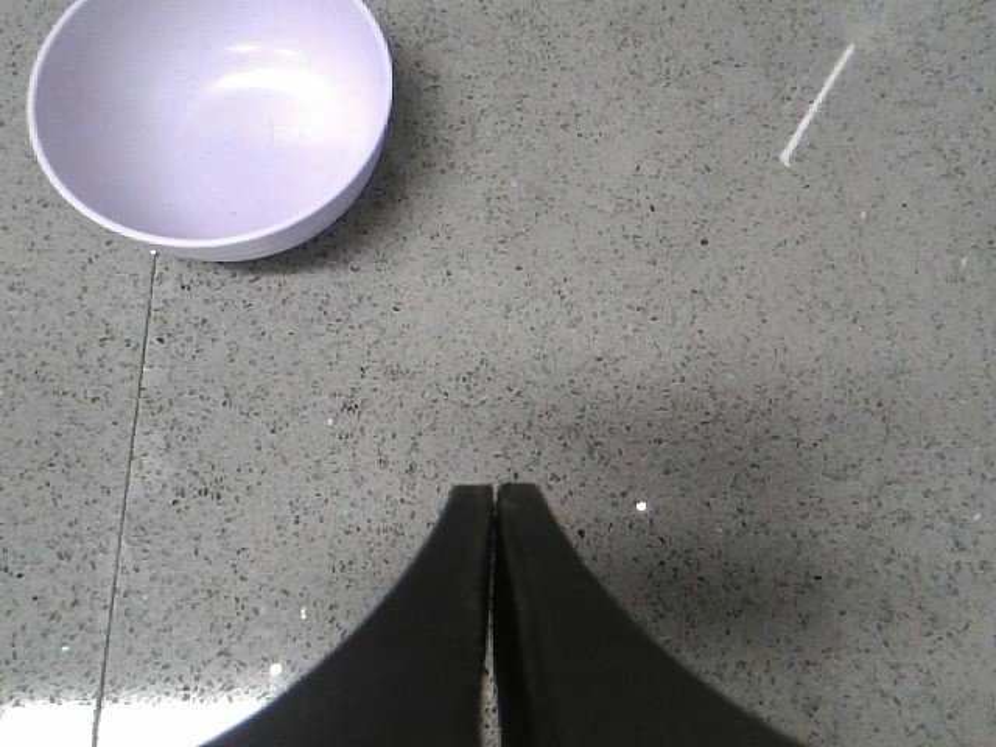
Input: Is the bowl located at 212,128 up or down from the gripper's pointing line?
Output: up
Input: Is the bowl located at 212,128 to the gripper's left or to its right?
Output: left
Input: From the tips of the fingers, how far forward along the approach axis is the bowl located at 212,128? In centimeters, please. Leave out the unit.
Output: 24.9
